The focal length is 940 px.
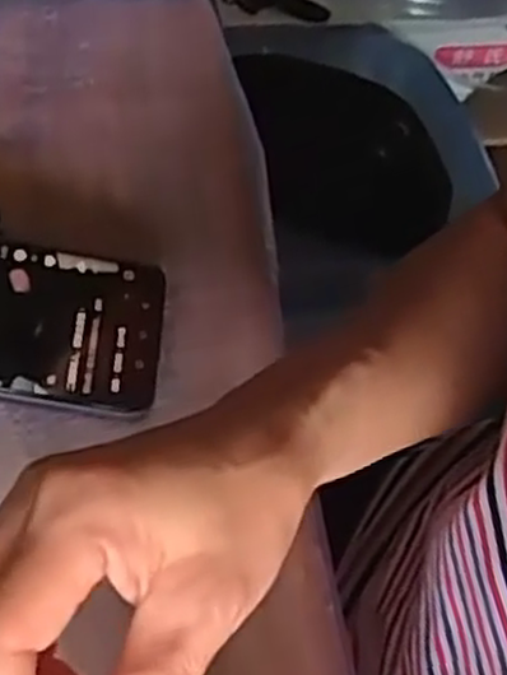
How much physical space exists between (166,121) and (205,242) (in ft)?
0.277

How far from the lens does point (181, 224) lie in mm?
468

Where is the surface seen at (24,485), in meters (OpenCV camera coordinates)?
(-0.061, 0.039, 0.244)

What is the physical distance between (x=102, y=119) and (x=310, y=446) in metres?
0.284

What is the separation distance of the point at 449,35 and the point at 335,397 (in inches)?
31.61

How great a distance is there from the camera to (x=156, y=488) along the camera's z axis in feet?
0.784

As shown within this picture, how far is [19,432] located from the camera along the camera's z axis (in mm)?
393

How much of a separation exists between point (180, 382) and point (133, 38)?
9.20 inches

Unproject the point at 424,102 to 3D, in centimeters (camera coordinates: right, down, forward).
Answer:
(19.1, -26.6, 106.9)

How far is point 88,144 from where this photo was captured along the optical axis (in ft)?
1.603

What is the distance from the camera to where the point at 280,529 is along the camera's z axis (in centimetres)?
25.8

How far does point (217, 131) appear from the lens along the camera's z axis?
1.645ft

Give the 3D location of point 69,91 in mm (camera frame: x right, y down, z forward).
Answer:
(-102, -136, 506)

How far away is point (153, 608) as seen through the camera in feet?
0.783

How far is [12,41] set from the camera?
1.778ft

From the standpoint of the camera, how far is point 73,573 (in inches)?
8.91
